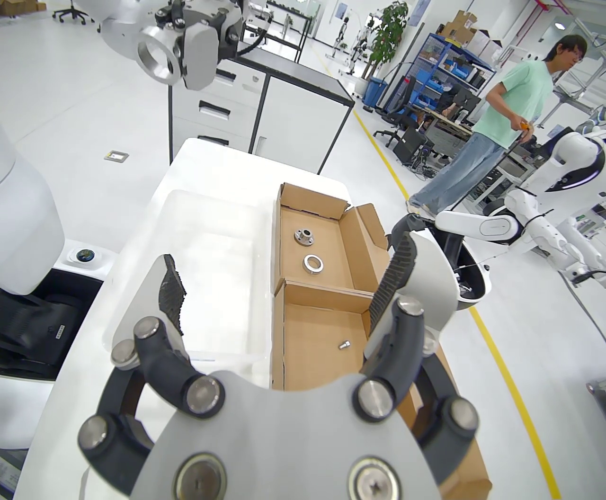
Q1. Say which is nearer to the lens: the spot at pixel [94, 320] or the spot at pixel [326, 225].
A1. spot at pixel [94, 320]

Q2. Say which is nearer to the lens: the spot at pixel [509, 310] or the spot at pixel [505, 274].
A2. spot at pixel [509, 310]

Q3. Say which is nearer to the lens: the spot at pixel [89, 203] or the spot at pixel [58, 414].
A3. spot at pixel [58, 414]

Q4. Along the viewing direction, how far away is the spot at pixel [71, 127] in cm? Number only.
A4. 173

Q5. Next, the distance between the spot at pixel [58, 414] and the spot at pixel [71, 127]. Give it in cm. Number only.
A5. 236

